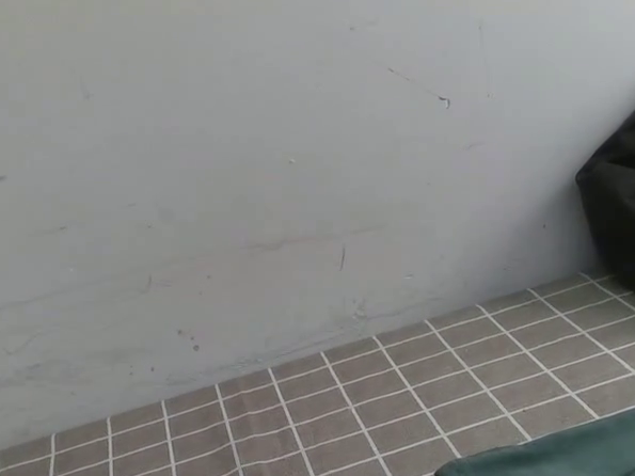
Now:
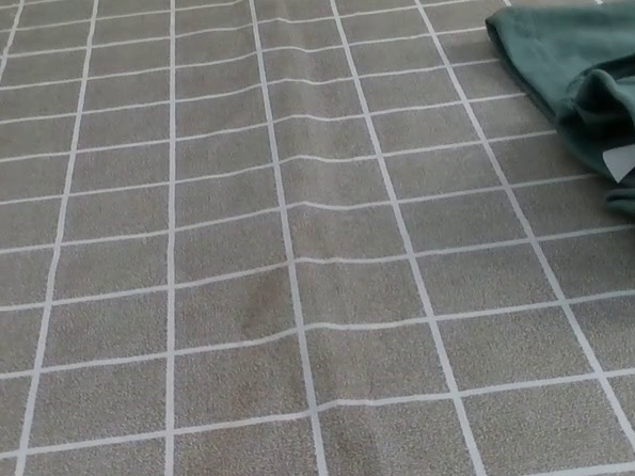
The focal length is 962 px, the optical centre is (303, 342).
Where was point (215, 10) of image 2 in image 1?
out of view
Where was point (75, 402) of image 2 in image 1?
out of view
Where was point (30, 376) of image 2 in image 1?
out of view
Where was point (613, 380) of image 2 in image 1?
out of view
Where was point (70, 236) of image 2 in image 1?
out of view
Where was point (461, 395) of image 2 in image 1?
out of view
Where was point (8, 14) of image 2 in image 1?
out of view
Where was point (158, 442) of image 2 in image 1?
out of view
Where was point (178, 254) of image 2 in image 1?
out of view
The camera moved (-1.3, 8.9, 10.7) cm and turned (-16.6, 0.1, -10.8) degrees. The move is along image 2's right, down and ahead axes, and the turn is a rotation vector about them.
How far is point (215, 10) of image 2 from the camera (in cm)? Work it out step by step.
Same point in image 1: out of view, so can't triangulate
Estimated depth: about 57.8 cm
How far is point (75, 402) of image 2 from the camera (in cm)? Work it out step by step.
Same point in image 1: out of view, so can't triangulate
Estimated depth: about 33.1 cm
